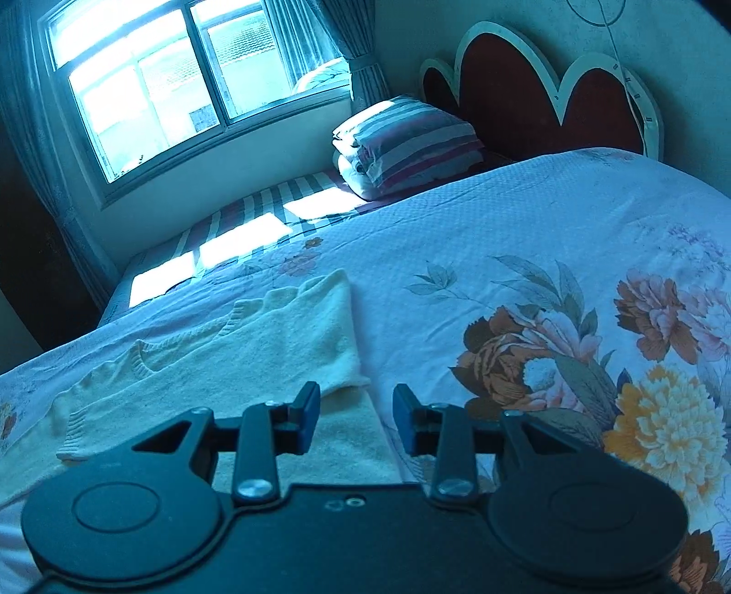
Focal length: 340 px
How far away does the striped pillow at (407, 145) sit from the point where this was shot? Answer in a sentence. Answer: From where the picture was taken, the striped pillow at (407, 145) is about 1.121 meters away.
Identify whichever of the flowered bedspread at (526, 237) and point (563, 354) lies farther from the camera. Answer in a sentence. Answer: Between point (563, 354) and the flowered bedspread at (526, 237), the one that lies farther from the camera is the flowered bedspread at (526, 237).
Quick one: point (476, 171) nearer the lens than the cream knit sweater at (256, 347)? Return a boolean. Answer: false
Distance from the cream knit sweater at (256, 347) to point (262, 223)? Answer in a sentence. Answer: The straight-line distance between point (262, 223) and the cream knit sweater at (256, 347) is 1.182 meters.
